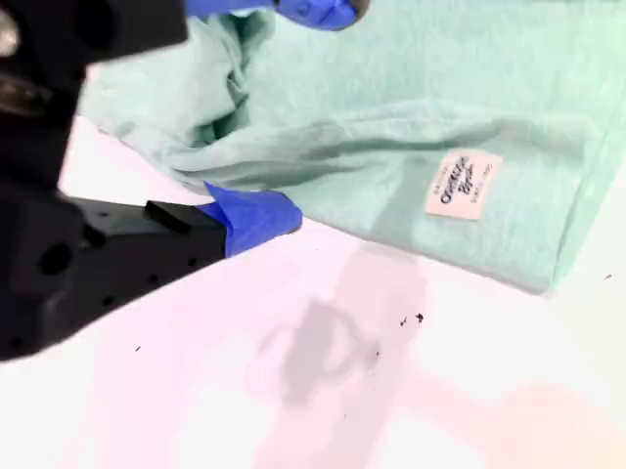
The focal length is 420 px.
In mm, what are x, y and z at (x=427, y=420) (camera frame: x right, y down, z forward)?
(29, 67, 135)

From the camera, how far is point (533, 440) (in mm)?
118

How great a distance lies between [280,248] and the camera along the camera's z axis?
0.171 meters

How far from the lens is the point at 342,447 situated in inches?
5.99

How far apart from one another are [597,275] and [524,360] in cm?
3.2

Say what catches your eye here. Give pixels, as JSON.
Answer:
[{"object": "tshirt", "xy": [391, 107]}]

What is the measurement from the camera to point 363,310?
0.486 ft

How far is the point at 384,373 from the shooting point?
14.4 cm

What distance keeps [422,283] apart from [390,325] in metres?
0.020

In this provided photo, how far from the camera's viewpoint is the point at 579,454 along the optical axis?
11.1cm

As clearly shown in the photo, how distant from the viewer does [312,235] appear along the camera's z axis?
0.161 metres

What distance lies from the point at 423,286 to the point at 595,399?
2.09 inches

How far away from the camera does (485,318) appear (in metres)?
0.125

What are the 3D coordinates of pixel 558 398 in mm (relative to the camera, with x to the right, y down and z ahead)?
(60, 50, 115)

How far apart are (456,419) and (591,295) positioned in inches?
2.25
